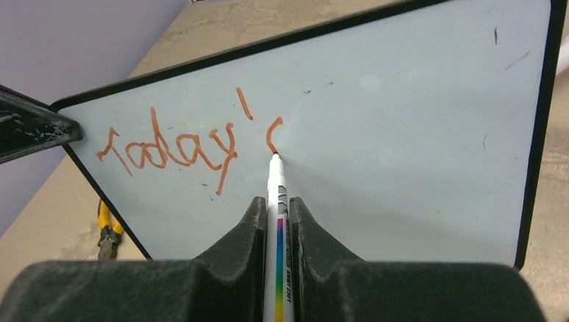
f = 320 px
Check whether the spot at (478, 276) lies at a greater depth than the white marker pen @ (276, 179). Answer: no
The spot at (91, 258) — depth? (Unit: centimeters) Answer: roughly 41.2 cm
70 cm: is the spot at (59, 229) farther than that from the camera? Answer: no
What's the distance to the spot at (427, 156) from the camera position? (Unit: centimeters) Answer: roughly 18.5 cm
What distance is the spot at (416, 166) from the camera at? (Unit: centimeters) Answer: roughly 19.0 cm
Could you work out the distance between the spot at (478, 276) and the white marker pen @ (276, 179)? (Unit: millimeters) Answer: roughly 137 mm
